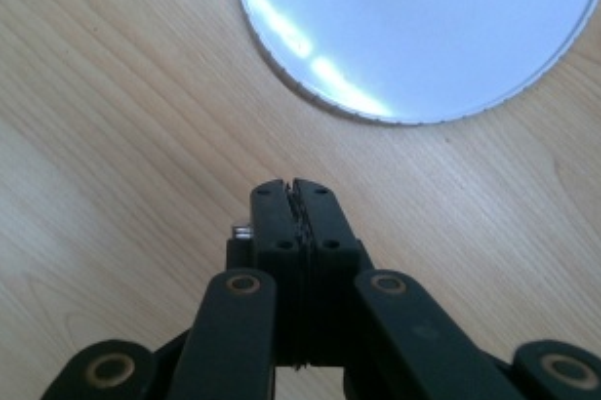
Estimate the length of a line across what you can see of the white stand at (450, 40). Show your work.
Real span ≈ 14.3 cm
Edges: (258, 40), (574, 40)
Apparent span = 574 − 258 = 316 px
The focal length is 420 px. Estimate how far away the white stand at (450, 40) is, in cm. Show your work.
Distance from the camera = focal length × real span / apparent span = 420 × 14.3 / 316 = 19.0 cm
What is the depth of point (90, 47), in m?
0.214
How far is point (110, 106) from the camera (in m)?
0.217
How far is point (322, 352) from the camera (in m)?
0.083
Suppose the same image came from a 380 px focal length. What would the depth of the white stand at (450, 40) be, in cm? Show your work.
Distance from the camera = focal length × real span / apparent span = 380 × 14.3 / 316 = 17.2 cm
